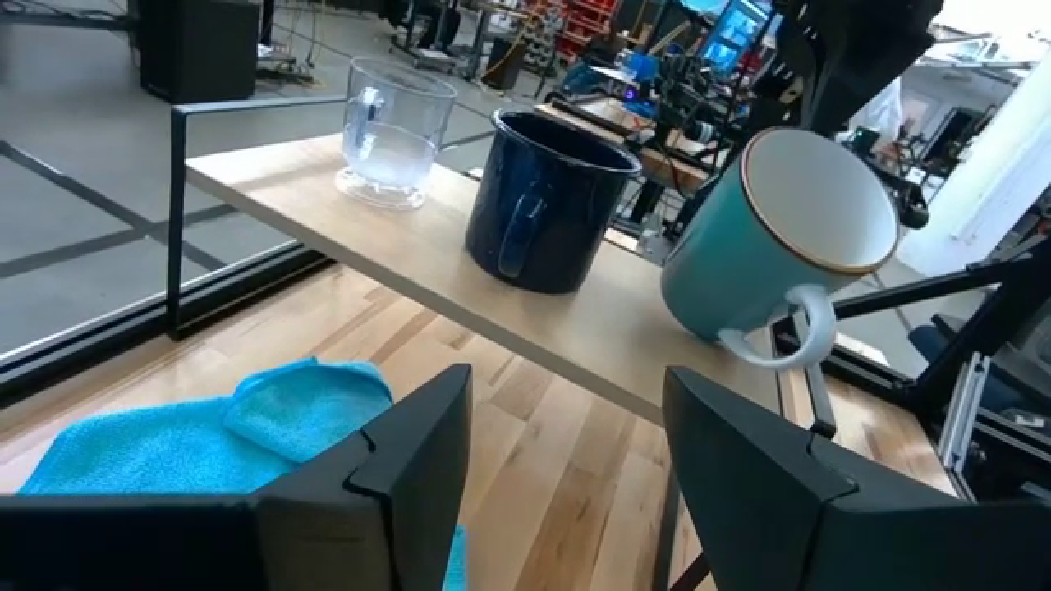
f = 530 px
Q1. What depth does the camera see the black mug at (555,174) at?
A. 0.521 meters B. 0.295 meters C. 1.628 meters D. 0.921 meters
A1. B

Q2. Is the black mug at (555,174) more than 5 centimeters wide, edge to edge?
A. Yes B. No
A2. A

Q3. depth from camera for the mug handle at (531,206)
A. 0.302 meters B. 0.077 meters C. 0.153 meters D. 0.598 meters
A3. A

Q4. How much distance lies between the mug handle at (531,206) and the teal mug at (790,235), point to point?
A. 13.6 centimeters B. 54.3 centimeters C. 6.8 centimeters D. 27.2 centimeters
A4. A

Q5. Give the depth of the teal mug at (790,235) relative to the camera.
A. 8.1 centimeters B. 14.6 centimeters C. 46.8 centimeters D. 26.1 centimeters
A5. D

